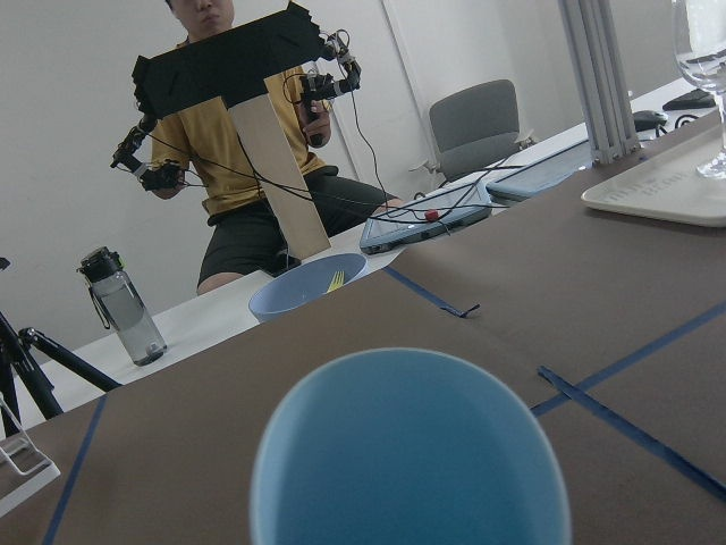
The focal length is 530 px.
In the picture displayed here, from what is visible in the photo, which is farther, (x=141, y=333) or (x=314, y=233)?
(x=314, y=233)

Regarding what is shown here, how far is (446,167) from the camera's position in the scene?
263.5 cm

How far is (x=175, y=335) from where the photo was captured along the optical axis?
111.8 centimetres

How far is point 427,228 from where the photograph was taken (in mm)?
1093

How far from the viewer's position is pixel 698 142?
0.721 metres

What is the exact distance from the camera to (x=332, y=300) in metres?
0.691

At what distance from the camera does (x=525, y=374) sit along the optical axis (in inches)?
15.99

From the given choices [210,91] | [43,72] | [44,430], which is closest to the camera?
[44,430]

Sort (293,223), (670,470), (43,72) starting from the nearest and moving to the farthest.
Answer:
(670,470) → (293,223) → (43,72)

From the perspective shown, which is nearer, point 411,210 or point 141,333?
point 141,333

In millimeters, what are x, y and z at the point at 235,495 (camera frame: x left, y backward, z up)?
(96, -397, -166)

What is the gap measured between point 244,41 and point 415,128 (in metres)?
1.634

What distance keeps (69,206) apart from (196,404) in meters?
2.066

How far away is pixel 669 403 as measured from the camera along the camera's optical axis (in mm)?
327

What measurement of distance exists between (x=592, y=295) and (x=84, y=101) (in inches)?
91.58

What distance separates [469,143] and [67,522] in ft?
7.991

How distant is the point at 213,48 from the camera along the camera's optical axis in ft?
3.782

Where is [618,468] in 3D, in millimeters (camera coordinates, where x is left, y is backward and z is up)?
(-144, -297, -109)

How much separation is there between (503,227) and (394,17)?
2.175m

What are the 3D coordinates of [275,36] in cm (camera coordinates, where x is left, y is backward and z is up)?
(19.8, -118.3, 53.5)

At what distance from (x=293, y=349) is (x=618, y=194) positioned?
44.6 cm

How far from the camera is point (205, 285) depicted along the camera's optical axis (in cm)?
138.6

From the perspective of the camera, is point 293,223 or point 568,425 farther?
point 293,223
